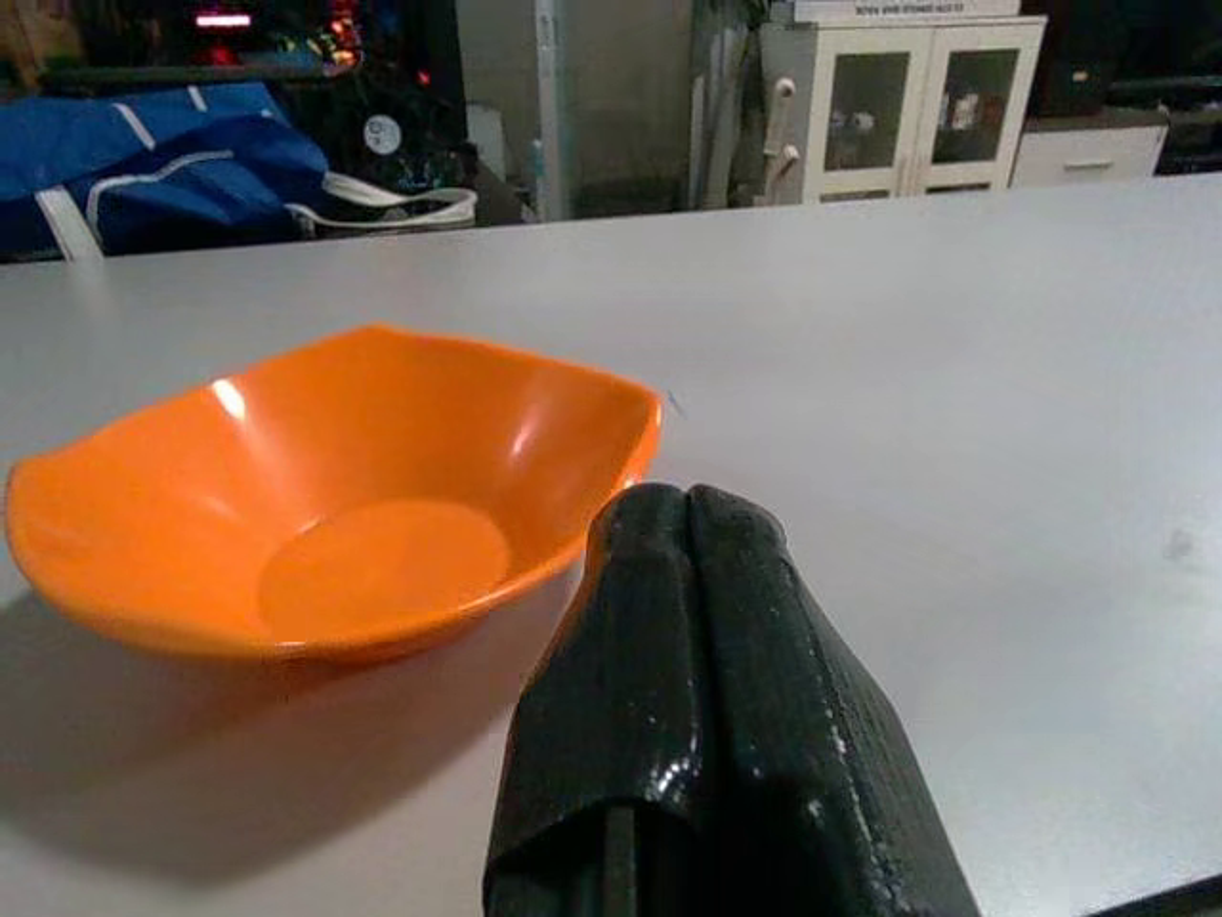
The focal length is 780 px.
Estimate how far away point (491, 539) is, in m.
0.288
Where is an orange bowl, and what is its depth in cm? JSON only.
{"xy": [337, 501], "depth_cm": 30.2}
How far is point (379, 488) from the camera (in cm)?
30.9
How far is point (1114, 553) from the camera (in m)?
0.281
